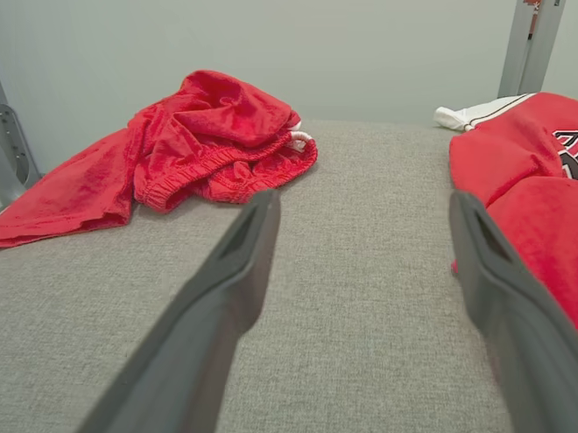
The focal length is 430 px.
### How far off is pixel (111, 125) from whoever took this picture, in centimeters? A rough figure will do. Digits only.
90

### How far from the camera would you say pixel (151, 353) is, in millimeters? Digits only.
71

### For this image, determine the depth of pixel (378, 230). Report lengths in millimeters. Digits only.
308

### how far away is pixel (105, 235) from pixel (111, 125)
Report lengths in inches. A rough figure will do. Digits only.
25

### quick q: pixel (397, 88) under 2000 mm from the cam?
yes

